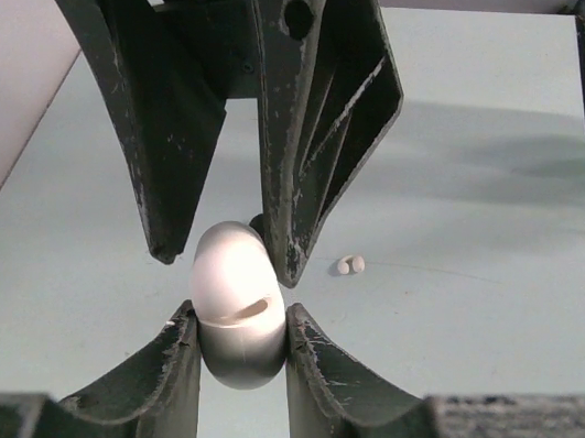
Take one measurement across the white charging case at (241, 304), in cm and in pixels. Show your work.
Physical size ≈ 2.3 cm
Edges: (196, 314), (281, 296)
Size in pixels = √((281 - 196)² + (314 - 296)²) = 87 px
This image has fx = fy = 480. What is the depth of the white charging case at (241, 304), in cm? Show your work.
Depth = focal length × physical size / size in pixels = 480 × 2.3 / 87 = 12.7 cm
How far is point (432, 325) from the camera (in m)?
0.47
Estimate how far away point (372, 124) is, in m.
0.17
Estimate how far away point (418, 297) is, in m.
0.48
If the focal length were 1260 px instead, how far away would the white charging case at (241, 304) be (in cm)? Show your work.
Depth = focal length × physical size / size in pixels = 1260 × 2.3 / 87 = 33.3 cm
